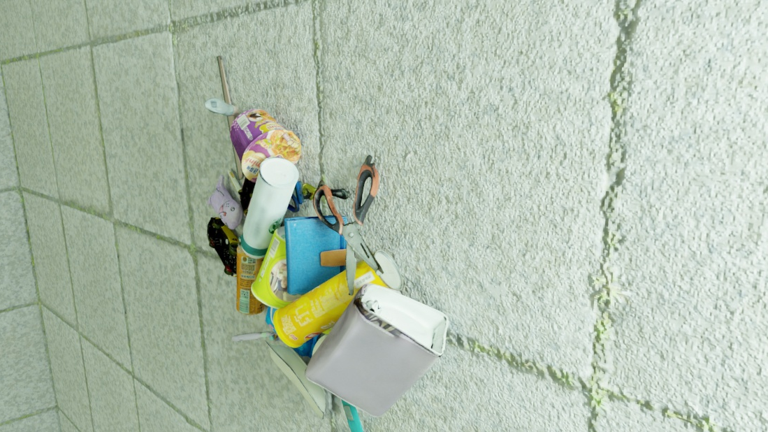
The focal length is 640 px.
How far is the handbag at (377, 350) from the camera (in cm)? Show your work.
Edge pixels: (413, 299), (345, 401)
Real size parallel to the image plane ≈ 18.4 cm
Apparent size = √((413 - 345)² + (401 - 299)²) = 123 px
Distance = focal length × real size / apparent size = 640 × 18.4 / 123 = 95.7 cm
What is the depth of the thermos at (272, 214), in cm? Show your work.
Edge pixels: (283, 158), (254, 258)
Real size parallel to the image plane ≈ 18.6 cm
Apparent size = √((283 - 254)² + (258 - 158)²) = 104 px
Distance = focal length × real size / apparent size = 640 × 18.6 / 104 = 114.5 cm
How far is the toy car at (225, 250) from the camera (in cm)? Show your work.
Edge pixels: (208, 221), (236, 271)
Real size parallel to the image plane ≈ 12.1 cm
Apparent size = √((236 - 208)² + (271 - 221)²) = 57 px
Distance = focal length × real size / apparent size = 640 × 12.1 / 57 = 135.9 cm
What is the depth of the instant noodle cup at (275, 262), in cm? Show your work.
Edge pixels: (275, 229), (292, 302)
Real size parallel to the image plane ≈ 13.1 cm
Apparent size = √((292 - 275)² + (302 - 229)²) = 75 px
Distance = focal length × real size / apparent size = 640 × 13.1 / 75 = 111.8 cm
